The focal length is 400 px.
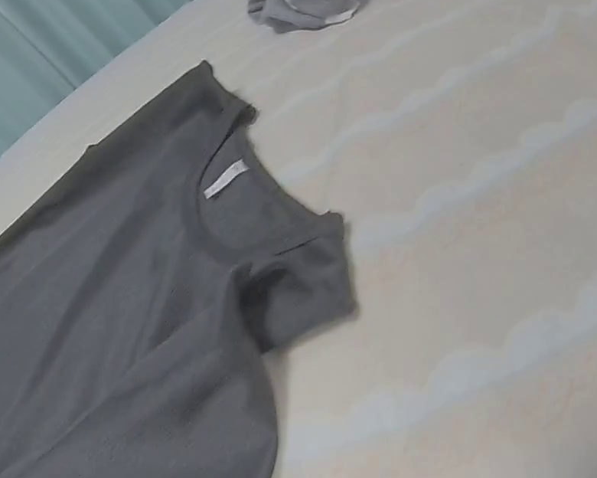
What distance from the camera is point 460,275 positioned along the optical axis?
0.501ft

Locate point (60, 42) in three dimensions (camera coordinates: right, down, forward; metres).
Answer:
(-0.897, -0.855, 1.372)

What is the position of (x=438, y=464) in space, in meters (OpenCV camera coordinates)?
(0.046, 0.064, 0.110)

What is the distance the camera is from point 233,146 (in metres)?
0.280

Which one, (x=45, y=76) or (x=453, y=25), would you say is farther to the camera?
(x=45, y=76)

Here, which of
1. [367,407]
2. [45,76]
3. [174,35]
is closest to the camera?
[367,407]

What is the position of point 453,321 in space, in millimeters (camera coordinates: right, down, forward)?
(55, 27, 141)

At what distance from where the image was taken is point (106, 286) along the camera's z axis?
23.1 centimetres

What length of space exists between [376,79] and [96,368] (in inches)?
9.99

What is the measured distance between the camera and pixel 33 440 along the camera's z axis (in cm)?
16.5

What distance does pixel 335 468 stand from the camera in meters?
0.119

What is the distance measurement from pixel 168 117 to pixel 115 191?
80mm

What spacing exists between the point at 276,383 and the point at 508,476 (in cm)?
8.5

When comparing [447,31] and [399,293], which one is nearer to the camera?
[399,293]

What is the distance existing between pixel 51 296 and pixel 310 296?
210 millimetres

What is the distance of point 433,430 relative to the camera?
0.386 ft

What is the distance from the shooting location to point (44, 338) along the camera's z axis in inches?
8.75

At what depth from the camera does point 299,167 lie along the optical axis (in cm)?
24.0

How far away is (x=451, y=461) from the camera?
10.9cm

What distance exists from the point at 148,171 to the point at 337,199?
0.178 metres

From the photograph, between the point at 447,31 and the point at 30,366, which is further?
the point at 447,31

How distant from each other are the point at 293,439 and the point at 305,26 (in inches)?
15.27

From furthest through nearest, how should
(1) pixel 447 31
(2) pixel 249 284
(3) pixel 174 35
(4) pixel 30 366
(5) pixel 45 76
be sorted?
(5) pixel 45 76, (3) pixel 174 35, (1) pixel 447 31, (4) pixel 30 366, (2) pixel 249 284
